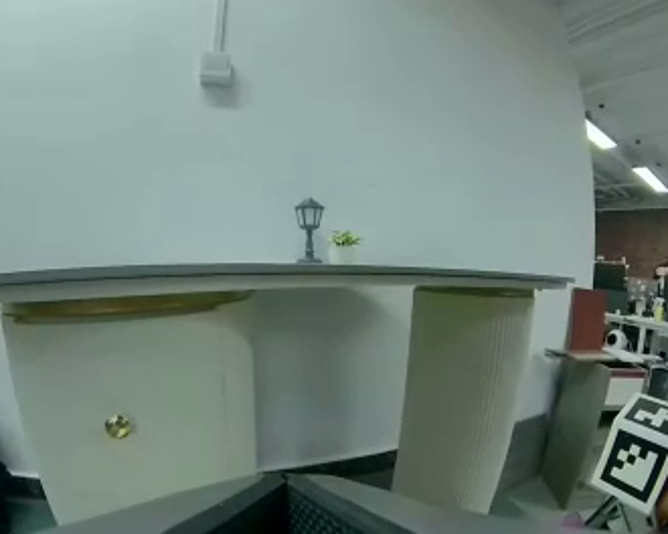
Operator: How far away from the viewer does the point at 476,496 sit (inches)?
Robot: 23.2
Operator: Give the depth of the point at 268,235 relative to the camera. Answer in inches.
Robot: 33.1
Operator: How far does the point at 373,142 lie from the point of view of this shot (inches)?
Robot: 37.7
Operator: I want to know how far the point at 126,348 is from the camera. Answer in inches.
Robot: 10.2
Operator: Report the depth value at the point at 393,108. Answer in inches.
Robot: 38.9
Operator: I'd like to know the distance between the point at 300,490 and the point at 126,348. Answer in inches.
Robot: 10.5
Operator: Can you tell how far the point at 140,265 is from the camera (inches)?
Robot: 8.4
